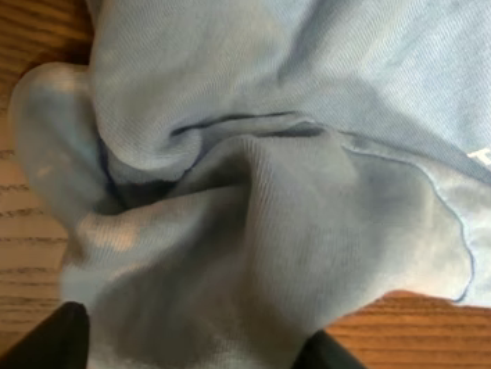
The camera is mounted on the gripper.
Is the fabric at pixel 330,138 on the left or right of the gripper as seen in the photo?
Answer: right
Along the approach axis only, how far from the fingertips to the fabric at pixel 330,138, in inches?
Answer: 2.2
